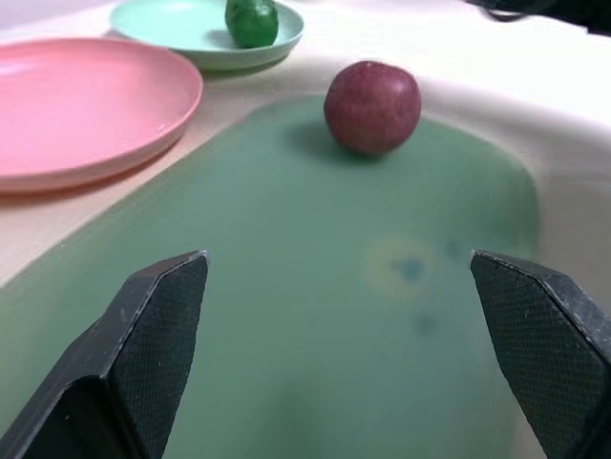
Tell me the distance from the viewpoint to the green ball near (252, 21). 14.3 in
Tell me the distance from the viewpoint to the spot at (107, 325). 2.5 in
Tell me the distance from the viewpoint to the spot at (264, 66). 14.5 in
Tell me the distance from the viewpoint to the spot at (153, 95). 11.8 in
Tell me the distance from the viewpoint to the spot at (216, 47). 14.9 in
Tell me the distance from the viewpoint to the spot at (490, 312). 3.6 in
